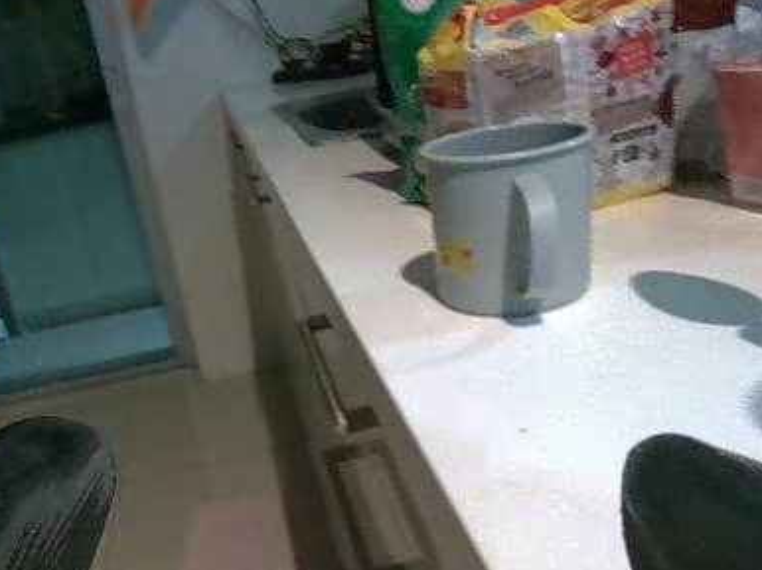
Prompt: Find the true width of the mug.
A. 7.4 centimeters
B. 11.7 centimeters
Response: A. 7.4 centimeters

Prompt: Please report the distance between the lens and the mug.
A. 8.5 centimeters
B. 17.6 centimeters
C. 36.8 centimeters
Response: C. 36.8 centimeters

